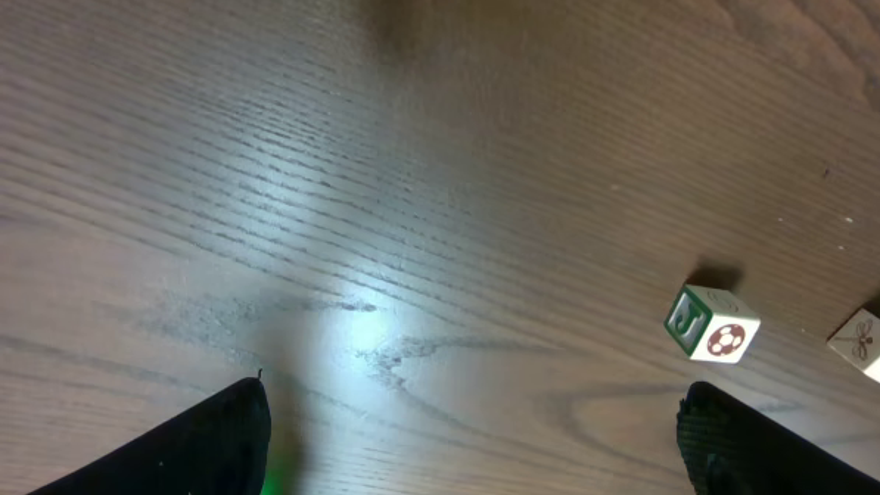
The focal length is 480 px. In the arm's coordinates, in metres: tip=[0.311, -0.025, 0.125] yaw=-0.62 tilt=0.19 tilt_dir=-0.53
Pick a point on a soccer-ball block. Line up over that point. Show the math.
Soccer-ball block: at (712, 324)
Going straight down, the gripper lands at: (417, 185)
Error right in the picture ≈ 0.142 m
Error up in the picture ≈ -0.070 m
Picture right, in the arm's axes = (cos(yaw), sin(yaw)) = (cos(-0.62), sin(-0.62)) = (0.814, -0.581)
Picture up, in the arm's axes = (-sin(yaw), cos(yaw)) = (0.581, 0.814)
Move = error right × picture right + error up × picture up = 0.142 × (0.814, -0.581) + (-0.070) × (0.581, 0.814) = (0.075, -0.139) m
New position = tip + move = (0.311, -0.025) + (0.075, -0.139) = (0.386, -0.164) m
Length of the move = √(0.075² + (-0.139)²) = 0.158 m
Already lined up (within 0.02 m)? 0.158 ≥ 0.02, so no
